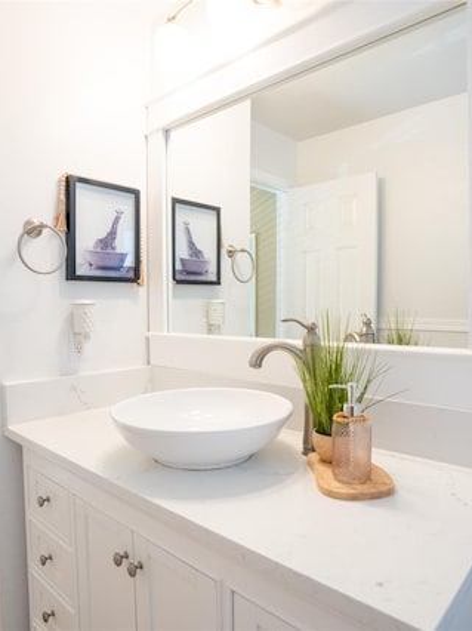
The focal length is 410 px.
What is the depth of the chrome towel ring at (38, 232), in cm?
134.8
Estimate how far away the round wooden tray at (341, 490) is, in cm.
81.0
